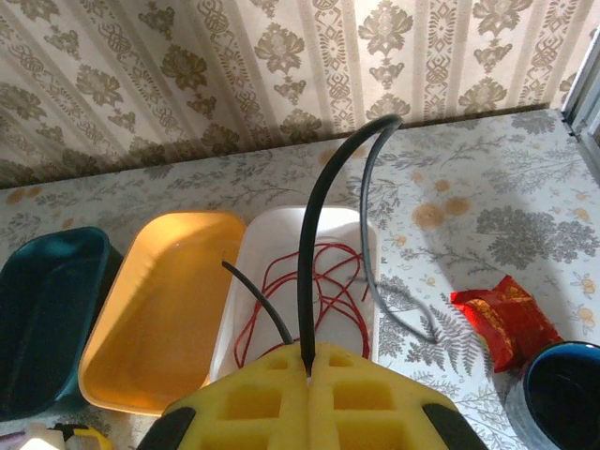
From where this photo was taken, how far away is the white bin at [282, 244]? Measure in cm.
Looks like 49.7cm.
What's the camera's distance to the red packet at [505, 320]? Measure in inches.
14.4in.
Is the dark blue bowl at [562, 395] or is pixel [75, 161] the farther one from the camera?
Pixel [75, 161], by depth.
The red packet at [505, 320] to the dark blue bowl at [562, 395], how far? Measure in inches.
About 3.2in apart.
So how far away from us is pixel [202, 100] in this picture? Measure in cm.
It's roughly 56.6cm from the lens.
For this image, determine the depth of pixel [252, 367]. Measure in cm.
7.8cm or so.
